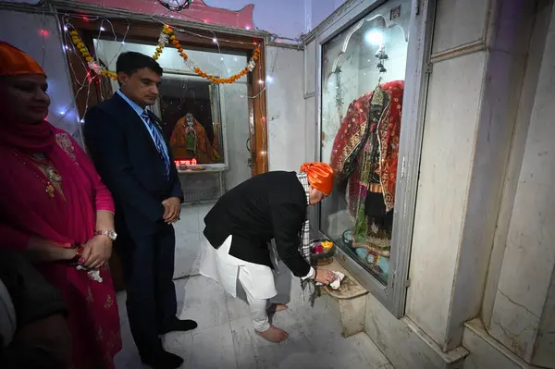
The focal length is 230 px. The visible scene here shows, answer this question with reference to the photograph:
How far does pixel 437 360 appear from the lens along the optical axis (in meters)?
1.14

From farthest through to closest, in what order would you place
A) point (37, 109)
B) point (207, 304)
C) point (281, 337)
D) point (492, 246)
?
point (207, 304) → point (281, 337) → point (492, 246) → point (37, 109)

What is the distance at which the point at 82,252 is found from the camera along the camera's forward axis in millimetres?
867

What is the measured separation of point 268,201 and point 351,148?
0.75 m

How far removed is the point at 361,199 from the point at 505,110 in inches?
37.4

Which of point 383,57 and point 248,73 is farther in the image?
point 248,73

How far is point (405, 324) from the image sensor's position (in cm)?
129

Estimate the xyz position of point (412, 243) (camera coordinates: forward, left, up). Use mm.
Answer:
(1215, -700, -308)

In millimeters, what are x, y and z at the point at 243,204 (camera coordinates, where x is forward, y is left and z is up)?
(1370, 198, -119)

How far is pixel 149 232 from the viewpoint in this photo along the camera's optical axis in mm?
1226

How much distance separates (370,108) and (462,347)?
4.48 feet

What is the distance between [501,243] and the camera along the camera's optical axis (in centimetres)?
106

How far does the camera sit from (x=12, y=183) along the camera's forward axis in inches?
28.2

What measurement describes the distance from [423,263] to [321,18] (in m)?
2.01

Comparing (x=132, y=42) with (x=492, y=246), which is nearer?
(x=492, y=246)

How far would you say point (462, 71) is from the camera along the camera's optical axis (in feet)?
2.99

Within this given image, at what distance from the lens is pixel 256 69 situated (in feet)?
6.84

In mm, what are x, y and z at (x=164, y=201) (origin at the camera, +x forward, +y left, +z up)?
(1301, 631, -93)

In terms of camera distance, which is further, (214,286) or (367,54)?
(214,286)

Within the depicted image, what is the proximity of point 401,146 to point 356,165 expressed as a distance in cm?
58

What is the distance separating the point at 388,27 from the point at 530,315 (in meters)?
1.62

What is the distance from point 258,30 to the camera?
6.49 feet

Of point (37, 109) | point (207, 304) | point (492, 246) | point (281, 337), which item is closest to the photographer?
point (37, 109)
